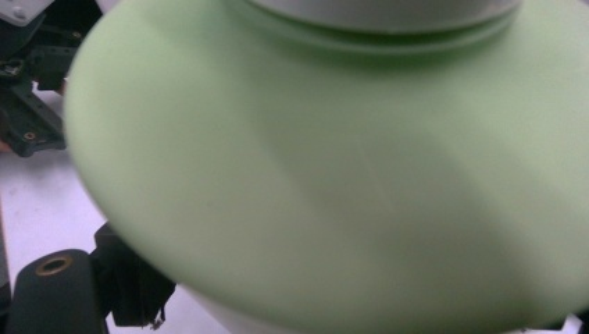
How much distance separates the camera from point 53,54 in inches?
9.88

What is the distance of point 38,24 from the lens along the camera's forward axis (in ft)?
0.80

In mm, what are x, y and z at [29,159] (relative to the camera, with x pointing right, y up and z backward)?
(-237, 6, -268)

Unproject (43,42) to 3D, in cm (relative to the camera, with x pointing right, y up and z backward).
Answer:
(-21.1, 10.4, -25.2)

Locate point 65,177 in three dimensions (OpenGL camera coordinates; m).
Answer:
(-0.194, -0.009, -0.256)

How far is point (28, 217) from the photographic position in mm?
234

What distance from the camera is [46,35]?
0.26m

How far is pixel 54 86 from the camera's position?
0.912 ft

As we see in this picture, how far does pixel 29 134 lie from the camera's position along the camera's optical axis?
21.6 cm

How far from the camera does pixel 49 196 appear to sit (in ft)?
0.80

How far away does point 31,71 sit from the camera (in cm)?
24.0

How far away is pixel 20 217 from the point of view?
23.4 centimetres
